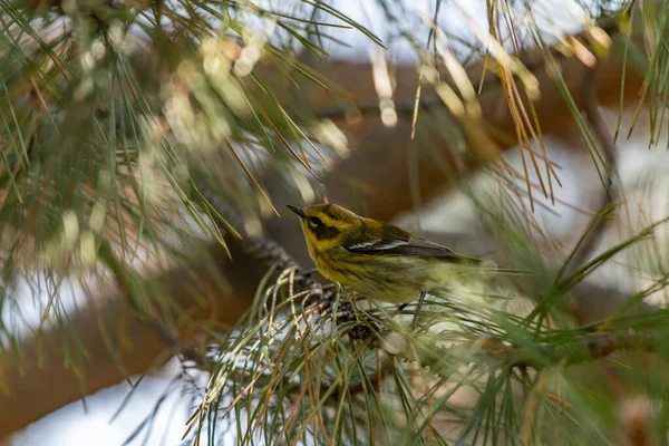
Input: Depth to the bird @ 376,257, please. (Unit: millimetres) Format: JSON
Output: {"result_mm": 607}
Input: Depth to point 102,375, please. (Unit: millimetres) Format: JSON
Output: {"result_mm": 707}
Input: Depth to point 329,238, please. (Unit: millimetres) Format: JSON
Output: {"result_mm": 605}
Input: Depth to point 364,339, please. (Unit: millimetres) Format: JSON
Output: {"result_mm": 452}
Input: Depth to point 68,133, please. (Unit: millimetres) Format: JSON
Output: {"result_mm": 440}
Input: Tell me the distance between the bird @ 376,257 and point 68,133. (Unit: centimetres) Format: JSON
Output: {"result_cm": 20.9}
